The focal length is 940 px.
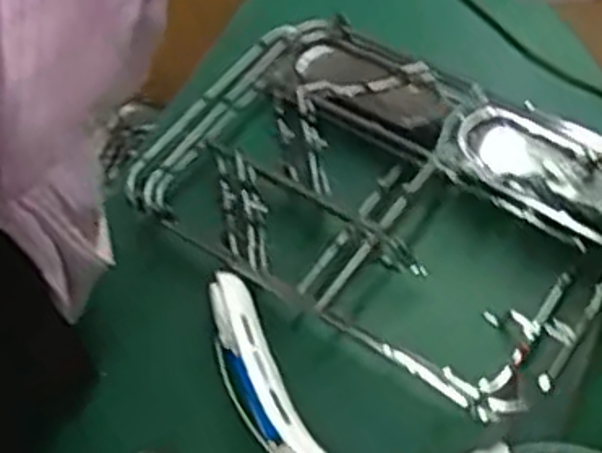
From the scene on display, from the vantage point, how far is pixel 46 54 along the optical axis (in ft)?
0.920

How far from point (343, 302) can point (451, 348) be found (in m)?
0.086

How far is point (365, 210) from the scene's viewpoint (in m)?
0.712

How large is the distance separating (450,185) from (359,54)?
0.132 meters

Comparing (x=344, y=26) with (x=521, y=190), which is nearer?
(x=521, y=190)

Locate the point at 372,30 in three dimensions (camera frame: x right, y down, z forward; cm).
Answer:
(5.8, -16.0, 76.4)

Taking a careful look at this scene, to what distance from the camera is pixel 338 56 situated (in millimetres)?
769

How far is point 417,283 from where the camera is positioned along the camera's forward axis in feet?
2.273

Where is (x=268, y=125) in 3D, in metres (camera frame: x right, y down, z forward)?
(-0.026, -0.083, 0.775)

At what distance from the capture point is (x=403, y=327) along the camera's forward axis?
687mm

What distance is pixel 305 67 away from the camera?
778 millimetres

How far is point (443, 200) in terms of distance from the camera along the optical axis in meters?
0.730

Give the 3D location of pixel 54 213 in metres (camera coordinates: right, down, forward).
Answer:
(-0.139, -0.007, 0.537)

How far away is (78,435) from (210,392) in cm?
9.6

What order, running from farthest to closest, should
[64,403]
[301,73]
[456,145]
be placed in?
[301,73] → [456,145] → [64,403]

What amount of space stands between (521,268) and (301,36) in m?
0.267

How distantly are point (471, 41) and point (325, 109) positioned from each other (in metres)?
0.125

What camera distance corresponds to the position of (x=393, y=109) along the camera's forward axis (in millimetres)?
739

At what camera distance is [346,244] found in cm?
70.4

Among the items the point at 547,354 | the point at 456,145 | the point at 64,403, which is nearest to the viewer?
the point at 64,403

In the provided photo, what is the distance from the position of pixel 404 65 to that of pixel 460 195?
11.3 centimetres

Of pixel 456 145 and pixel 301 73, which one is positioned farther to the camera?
pixel 301 73

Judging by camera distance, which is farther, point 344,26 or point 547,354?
point 344,26
